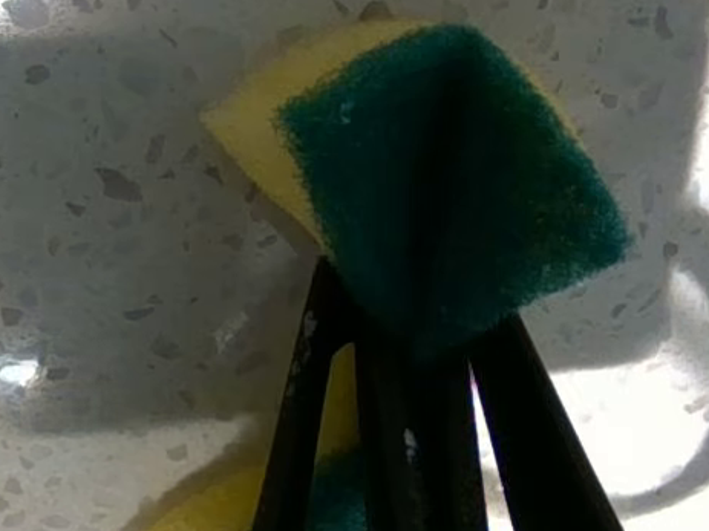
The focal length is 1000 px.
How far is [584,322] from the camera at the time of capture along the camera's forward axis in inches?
5.41

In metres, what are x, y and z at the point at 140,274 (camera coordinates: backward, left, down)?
(-0.129, 0.028, 0.001)

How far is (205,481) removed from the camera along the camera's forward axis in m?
0.15

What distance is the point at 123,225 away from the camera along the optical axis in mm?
126

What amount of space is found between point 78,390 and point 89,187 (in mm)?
31

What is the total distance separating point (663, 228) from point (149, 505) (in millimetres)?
83

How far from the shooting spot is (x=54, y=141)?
120 mm

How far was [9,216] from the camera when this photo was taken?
0.12m

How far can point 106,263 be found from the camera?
0.420 ft

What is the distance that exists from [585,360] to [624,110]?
0.118 ft

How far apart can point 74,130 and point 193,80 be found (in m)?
0.02

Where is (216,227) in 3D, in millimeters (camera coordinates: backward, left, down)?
(-127, 18, -5)

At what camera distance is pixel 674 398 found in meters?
0.15

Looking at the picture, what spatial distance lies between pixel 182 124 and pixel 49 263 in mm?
26

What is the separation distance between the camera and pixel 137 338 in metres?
0.13

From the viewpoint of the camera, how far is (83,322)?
0.432 feet

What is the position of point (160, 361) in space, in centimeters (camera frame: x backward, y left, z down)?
(-13.6, 2.7, 1.3)

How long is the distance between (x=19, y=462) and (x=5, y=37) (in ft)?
0.20
